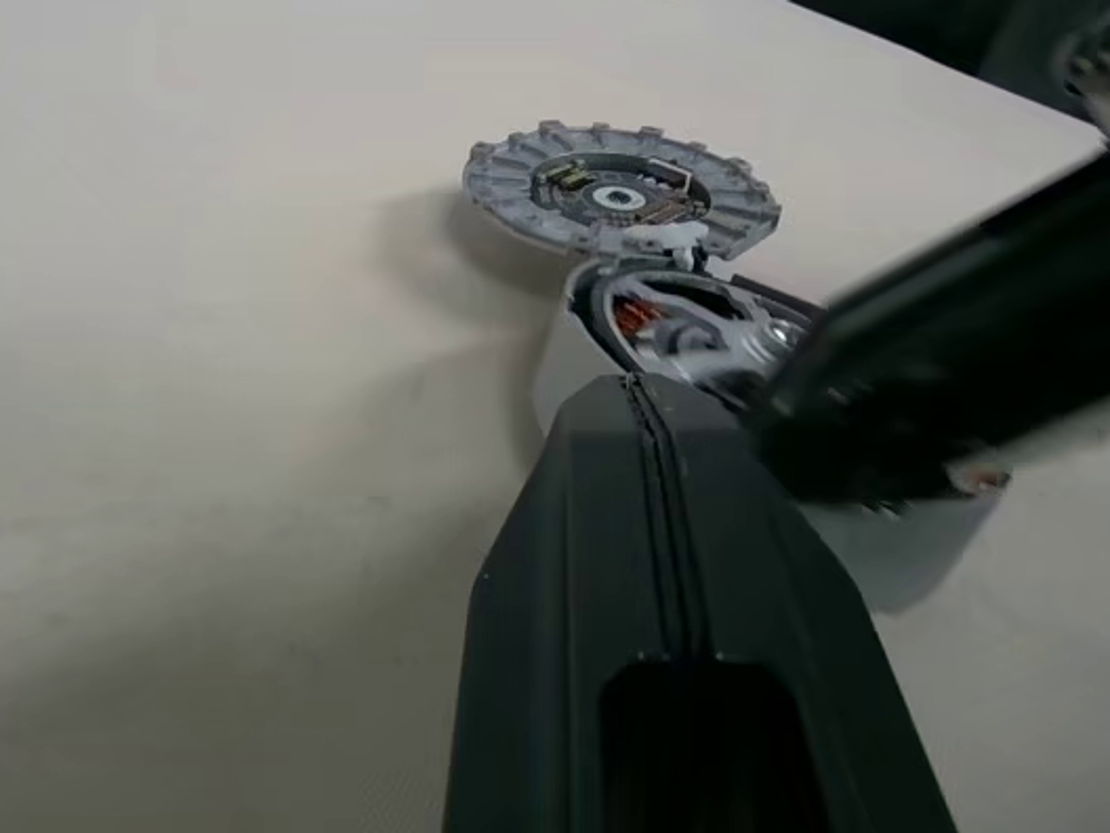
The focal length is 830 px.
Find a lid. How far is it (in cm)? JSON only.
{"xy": [598, 190], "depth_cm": 23.4}
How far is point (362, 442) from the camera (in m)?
0.170
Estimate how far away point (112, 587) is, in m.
0.130
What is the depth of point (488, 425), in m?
0.185
